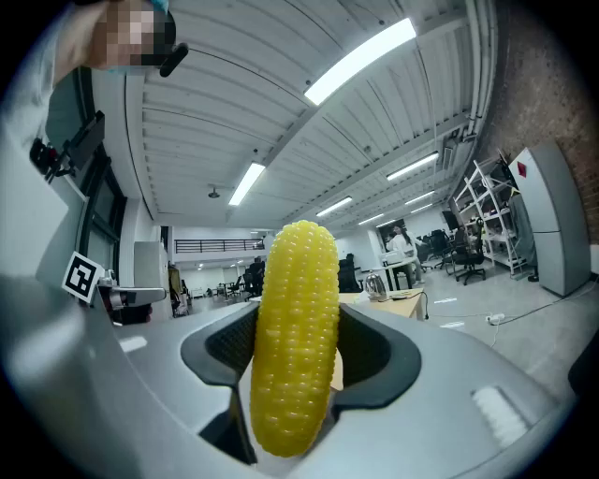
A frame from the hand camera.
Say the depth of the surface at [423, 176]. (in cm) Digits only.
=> 312.5
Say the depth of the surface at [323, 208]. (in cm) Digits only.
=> 423.7
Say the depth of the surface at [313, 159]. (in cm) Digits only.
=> 232.1
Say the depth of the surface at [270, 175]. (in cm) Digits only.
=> 250.9
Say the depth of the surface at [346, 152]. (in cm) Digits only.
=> 224.4
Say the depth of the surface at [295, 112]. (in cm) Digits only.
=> 141.0
